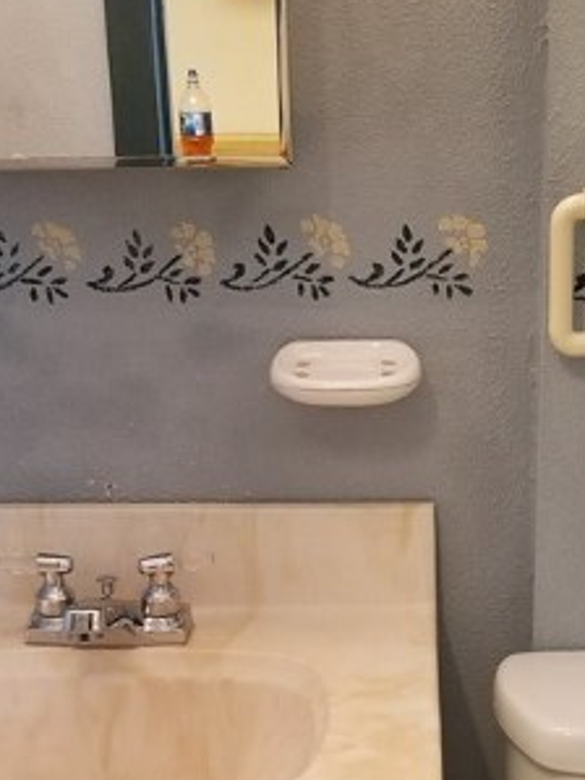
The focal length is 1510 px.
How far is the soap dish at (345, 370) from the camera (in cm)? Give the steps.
Edges: (268, 374), (422, 374)
Real size ≈ 14.3 cm
Apparent size = 422 − 268 = 154 px
Distance from the camera = focal length × real size / apparent size = 1510 × 14.3 / 154 = 140.2 cm
